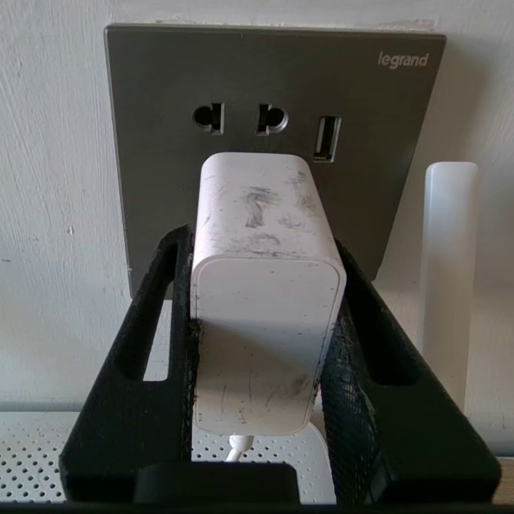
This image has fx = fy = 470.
<question>How wide is the adapter from the gripper's point of view? Answer in a sentence.</question>
<answer>From the image, the width of the adapter is estimated at 3.1 centimeters.</answer>
<question>Which of these two is further from the camera: the adapter, the wall socket? Answer in a sentence.</question>
<answer>Given the adapter and the wall socket, the farther one from the lens is the wall socket.</answer>
<question>Quick check: how far is the adapter from the wall socket? Tell me briefly.</question>
<answer>Straight-line distance, the adapter to the wall socket: 6.4 centimeters.</answer>
